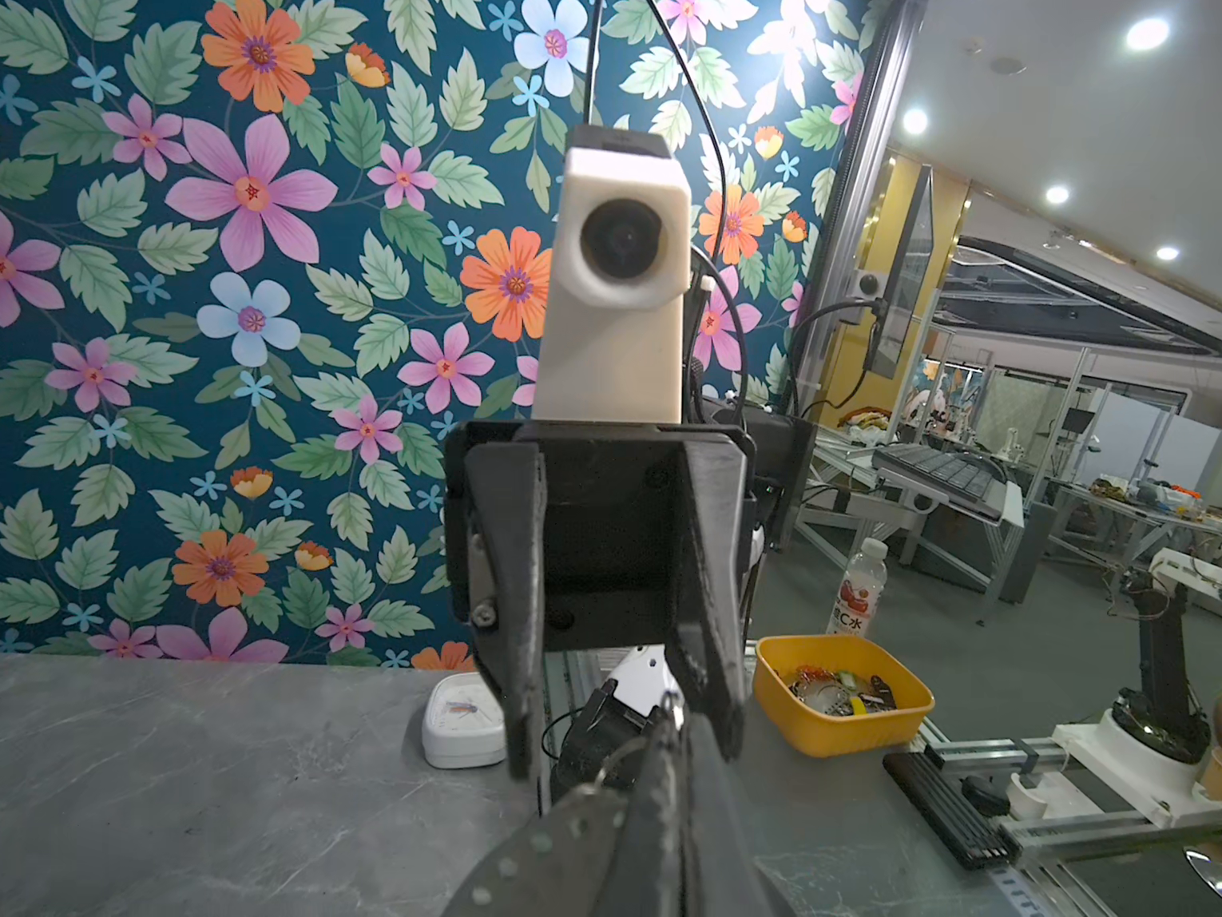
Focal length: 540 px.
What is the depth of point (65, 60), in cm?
47.3
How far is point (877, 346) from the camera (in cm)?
59.2
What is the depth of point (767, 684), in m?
0.702
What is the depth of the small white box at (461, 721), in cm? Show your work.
Actual size: about 9.4 cm
Endpoints: (455, 674), (467, 767)
Size in the image = sqrt((467 - 455)^2 + (767 - 674)^2) = 94 px
Distance = focal length * actual size / size in the image = 540 * 9.4 / 94 = 54.0 cm
